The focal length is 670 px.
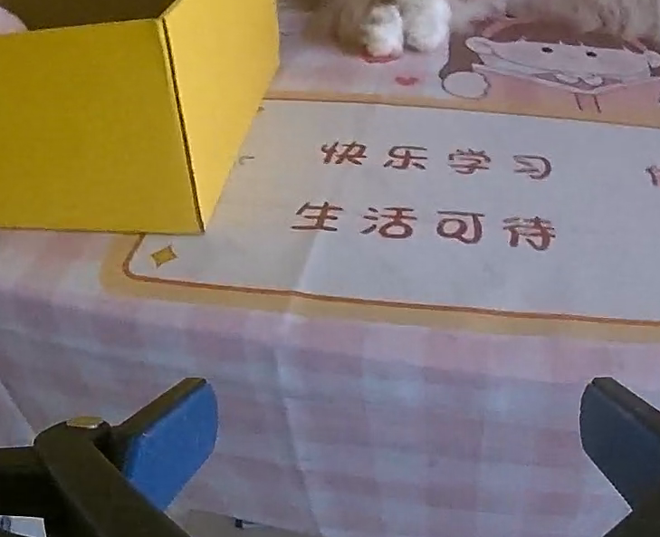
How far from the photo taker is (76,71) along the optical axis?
0.29 meters

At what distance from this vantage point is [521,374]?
0.27 metres

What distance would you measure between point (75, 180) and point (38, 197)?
3.0 centimetres

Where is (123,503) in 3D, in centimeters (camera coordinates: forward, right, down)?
(7.5, -2.5, 2.8)

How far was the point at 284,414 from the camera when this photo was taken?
1.040 feet

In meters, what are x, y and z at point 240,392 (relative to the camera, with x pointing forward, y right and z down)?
(0.314, -0.043, 0.058)

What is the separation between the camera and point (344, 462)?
1.090 feet

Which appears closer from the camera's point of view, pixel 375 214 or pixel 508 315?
pixel 508 315

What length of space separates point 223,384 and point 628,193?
0.804ft

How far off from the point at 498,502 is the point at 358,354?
0.12 meters

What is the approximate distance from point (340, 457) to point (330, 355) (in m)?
0.07

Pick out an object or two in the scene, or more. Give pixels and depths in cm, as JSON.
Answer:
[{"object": "table", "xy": [510, 349], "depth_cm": 27.9}]

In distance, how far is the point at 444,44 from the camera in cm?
52.1

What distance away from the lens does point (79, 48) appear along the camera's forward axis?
0.28 metres

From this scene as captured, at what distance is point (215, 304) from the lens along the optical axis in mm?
311

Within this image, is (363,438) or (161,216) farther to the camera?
(161,216)

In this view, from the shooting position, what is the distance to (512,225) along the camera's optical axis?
1.120ft

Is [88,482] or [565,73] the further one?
[565,73]
